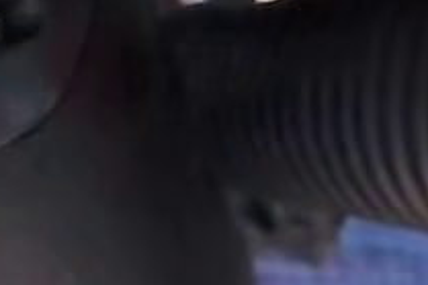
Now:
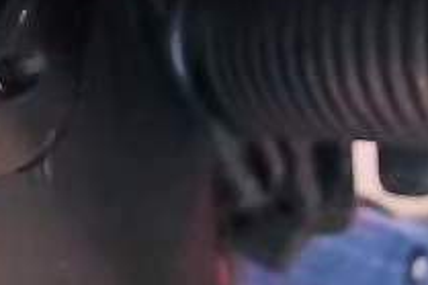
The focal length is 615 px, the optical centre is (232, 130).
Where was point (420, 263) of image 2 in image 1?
out of view
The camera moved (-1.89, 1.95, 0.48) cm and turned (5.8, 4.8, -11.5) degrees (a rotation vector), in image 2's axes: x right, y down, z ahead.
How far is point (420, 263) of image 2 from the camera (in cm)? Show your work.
Same point in image 1: out of view, so can't triangulate
Estimated depth ≈ 22.5 cm
